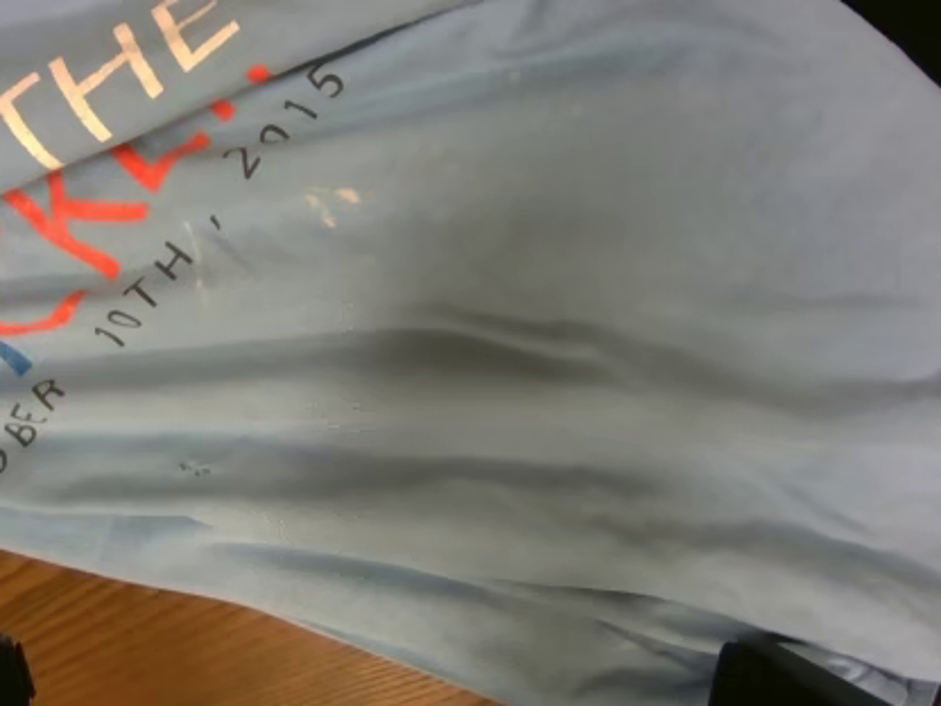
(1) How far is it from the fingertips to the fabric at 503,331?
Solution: 21.6 centimeters
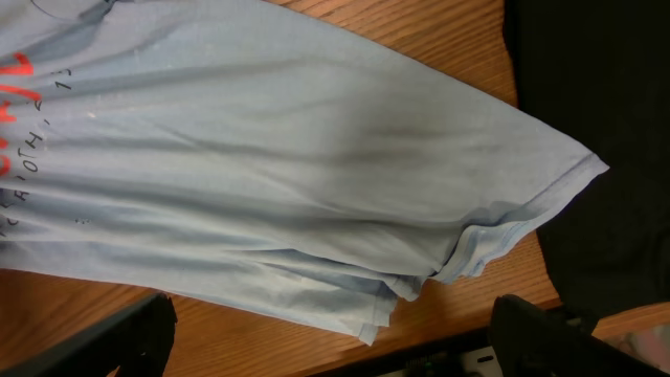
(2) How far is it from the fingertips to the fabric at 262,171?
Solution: 22.7 centimeters
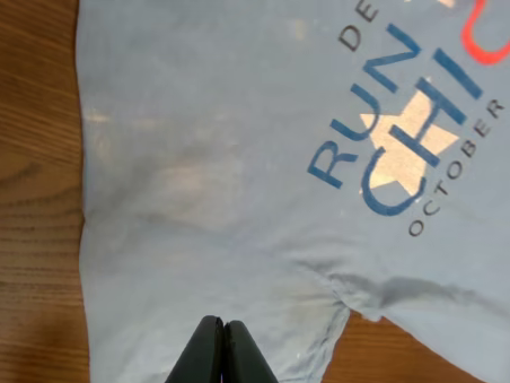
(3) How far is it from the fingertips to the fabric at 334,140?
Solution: 18.5 centimeters
